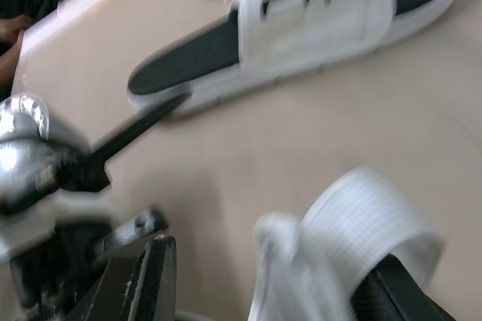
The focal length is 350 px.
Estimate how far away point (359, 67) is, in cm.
26.5
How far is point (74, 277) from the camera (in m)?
0.171
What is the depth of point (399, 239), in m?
0.071
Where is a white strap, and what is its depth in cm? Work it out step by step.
Position in the image: (290, 34)
Opposite edges: (239, 35), (383, 35)
Size in the image = 383 - 239 = 144 px
Actual size ~ 11.0 cm
Depth = focal length * actual size / size in the image = 350 * 11.0 / 144 = 26.7 cm
